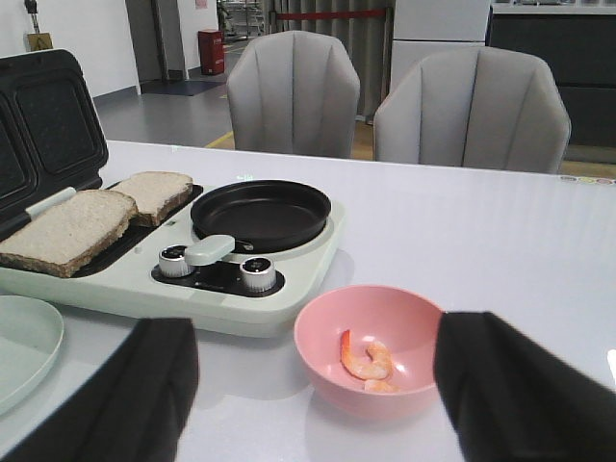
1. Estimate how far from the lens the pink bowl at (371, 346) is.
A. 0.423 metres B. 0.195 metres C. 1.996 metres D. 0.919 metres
A
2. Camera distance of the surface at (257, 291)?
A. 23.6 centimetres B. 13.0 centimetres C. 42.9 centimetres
C
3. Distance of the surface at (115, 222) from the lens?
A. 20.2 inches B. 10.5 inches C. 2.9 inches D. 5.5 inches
A
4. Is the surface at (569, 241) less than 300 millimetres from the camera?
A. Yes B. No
B
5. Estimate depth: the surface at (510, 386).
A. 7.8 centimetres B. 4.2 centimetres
A
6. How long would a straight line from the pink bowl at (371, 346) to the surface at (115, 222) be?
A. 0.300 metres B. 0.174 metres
A
